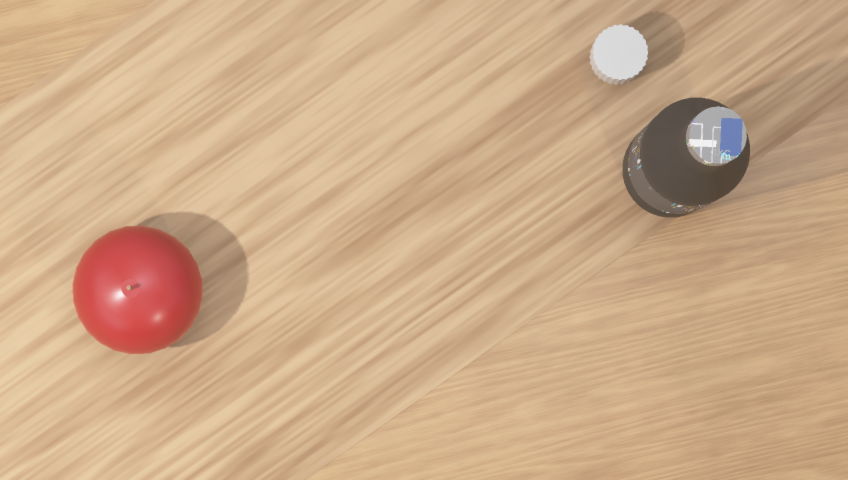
Question: Tell me how far it is between the cap at 618,54 and the bottle at 686,157. Reply in plain English.
Answer: Taking depth into account, the cap at 618,54 and the bottle at 686,157 are 0.2 metres apart.

Question: Need depth of point 124,295 from the camera. Reply in plain English.
Answer: Looking through the camera, point 124,295 is about 1.4 metres away.

Question: From the viewpoint of this shot, is the bottle at 686,157 under 0.6 metres away? Write 1 for yes and 0 for no.
Answer: 0

Question: The cap at 618,54 — depth? Reply in plain English.
Answer: The cap at 618,54 is at a depth of 1.5 metres.

Question: Tell me the distance from the viewpoint to point 602,46. Reply in plain English.
Answer: The depth of point 602,46 is 1.5 metres.

Question: Point 86,357 — depth? Reply in plain English.
Answer: From the viewpoint of this photo, point 86,357 is 1.5 metres away.

Question: How far into the scene is point 777,22, counting from the camera? Reply in plain English.
Answer: The z-distance from the camera to point 777,22 is 1.5 metres.

